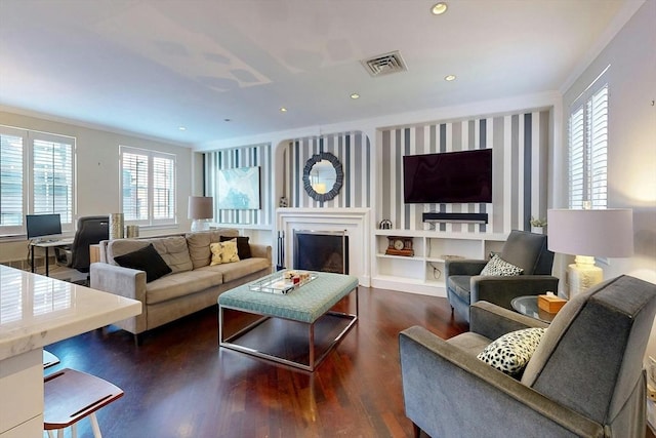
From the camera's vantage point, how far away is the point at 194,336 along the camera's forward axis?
113 inches

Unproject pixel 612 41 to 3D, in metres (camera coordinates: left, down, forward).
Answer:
(-2.15, -1.34, 2.27)

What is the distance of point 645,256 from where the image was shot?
1899mm

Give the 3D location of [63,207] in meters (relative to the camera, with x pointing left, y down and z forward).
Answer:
(4.07, -0.17, 4.61)

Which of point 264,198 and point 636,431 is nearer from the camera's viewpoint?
point 636,431

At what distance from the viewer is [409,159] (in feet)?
14.5

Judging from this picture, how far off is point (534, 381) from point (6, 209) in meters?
5.90

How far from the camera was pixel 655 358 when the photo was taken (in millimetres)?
1772

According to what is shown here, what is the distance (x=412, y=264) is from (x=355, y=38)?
10.6 ft

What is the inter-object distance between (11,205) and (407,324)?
17.6ft

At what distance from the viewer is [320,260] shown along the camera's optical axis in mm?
5129

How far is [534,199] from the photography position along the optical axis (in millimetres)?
3846

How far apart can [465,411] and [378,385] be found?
0.96 meters

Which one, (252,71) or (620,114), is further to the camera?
(252,71)

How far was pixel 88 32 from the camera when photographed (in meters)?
2.28

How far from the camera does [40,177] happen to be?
172 inches

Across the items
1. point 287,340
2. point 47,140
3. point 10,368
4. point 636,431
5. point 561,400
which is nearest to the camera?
point 10,368

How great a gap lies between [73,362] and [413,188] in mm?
4141

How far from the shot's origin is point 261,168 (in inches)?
235

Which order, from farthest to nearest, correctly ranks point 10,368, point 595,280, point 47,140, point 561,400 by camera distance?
1. point 47,140
2. point 595,280
3. point 561,400
4. point 10,368

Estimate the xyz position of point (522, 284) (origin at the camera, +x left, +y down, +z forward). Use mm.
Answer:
(-1667, 563, 2576)

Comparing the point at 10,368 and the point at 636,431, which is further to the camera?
the point at 636,431

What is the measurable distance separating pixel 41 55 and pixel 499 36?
387cm
